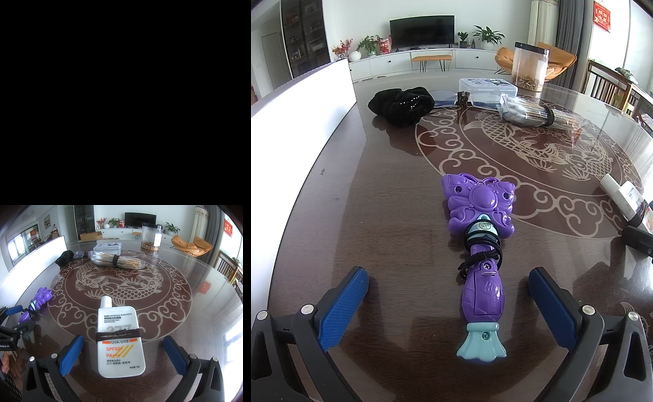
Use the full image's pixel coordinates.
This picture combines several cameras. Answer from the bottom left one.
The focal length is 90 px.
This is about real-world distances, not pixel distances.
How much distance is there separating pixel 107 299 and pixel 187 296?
163 mm

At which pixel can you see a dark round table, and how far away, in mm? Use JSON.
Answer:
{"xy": [197, 302], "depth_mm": 154}

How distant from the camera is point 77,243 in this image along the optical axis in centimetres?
47.9

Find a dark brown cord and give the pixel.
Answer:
[119,334]

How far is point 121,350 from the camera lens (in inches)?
3.52

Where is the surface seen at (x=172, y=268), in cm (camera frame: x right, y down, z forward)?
(14.6, -12.1, 23.1)

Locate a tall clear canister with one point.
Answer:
(152, 236)

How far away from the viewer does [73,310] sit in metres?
0.14

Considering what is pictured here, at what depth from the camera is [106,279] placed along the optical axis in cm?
18.9

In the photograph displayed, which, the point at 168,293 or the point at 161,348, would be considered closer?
the point at 161,348

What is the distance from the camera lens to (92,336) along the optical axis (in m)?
0.12

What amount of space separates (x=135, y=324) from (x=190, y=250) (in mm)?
1828

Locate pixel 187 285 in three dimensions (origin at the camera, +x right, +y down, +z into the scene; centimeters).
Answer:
(15.8, -5.7, 18.5)

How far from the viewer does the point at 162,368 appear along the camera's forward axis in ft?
0.30

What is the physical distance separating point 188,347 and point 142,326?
0.08 metres

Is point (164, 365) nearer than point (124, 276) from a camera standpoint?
Yes

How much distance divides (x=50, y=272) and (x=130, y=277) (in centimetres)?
28.2

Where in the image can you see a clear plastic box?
(108, 248)

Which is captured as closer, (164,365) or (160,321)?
(164,365)

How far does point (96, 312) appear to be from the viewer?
0.457 ft

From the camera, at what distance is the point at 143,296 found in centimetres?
15.9
